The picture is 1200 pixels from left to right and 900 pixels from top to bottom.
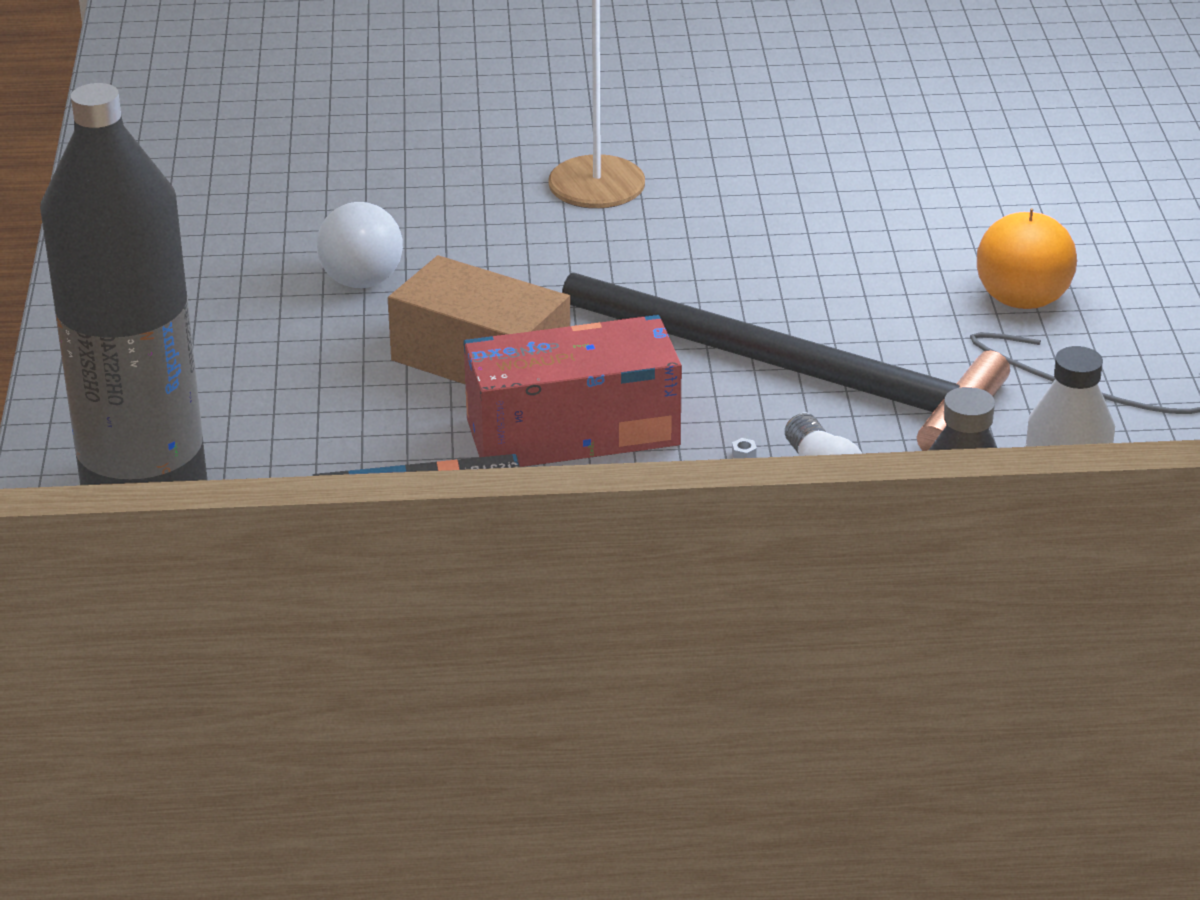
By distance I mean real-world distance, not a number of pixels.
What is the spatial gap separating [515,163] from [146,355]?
1.853 ft

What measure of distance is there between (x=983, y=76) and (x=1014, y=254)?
401 millimetres

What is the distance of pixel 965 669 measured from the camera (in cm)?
121.2

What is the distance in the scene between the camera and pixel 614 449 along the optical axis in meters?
1.934

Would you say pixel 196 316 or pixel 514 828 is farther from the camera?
pixel 196 316

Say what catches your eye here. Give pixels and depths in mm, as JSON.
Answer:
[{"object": "ball", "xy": [359, 245], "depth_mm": 2076}, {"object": "box", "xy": [574, 391], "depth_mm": 1897}]

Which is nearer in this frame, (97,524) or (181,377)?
(97,524)

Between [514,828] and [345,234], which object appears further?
[345,234]

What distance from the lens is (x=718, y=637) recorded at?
1.193 metres

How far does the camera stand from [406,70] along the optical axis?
2418 mm

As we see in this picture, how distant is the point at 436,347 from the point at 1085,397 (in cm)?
51.1

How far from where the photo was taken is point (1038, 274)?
204.7 centimetres

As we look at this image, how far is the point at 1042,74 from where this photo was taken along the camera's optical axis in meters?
2.405

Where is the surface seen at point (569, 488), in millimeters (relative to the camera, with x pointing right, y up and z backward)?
(-13, -16, -1145)

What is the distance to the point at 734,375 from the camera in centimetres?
201.9

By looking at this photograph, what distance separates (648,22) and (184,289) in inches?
31.79

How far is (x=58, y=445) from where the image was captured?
1950 millimetres

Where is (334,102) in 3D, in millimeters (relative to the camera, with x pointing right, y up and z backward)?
(-232, 303, -2369)
